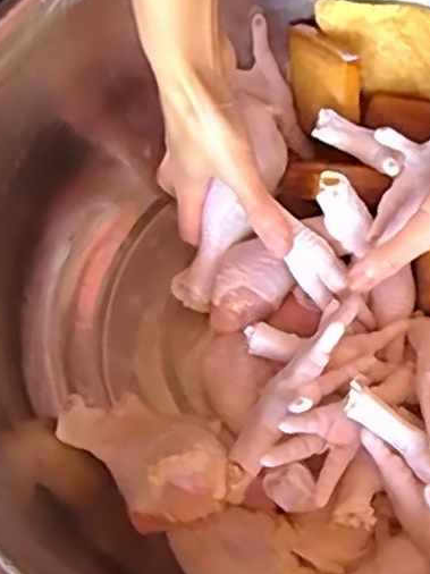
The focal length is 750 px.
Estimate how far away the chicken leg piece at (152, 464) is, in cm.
44.4
